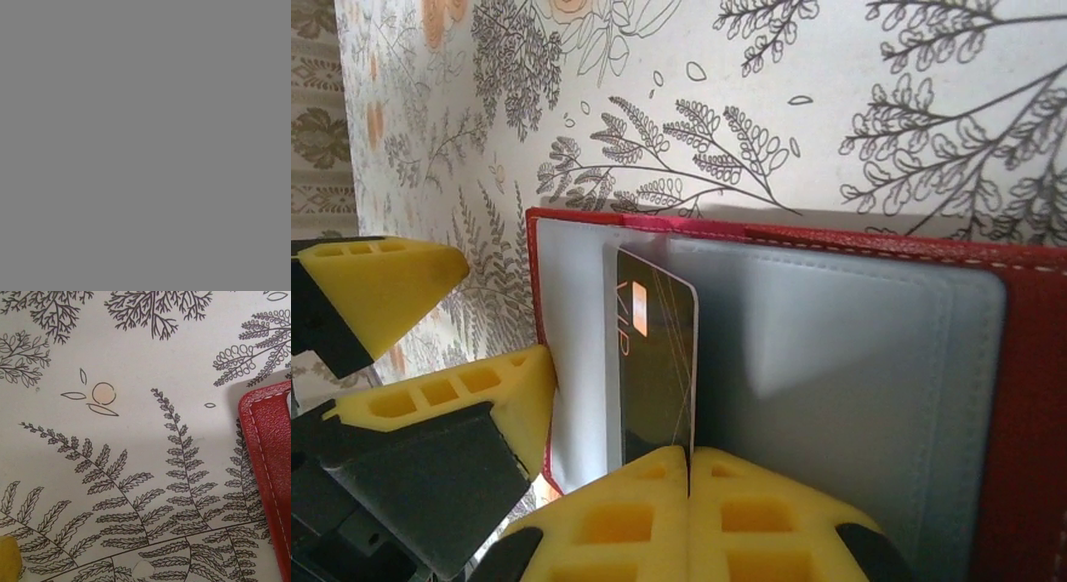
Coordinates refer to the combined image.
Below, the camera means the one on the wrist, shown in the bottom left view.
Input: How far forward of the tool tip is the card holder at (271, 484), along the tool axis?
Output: 8 mm
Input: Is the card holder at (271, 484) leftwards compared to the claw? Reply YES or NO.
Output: NO
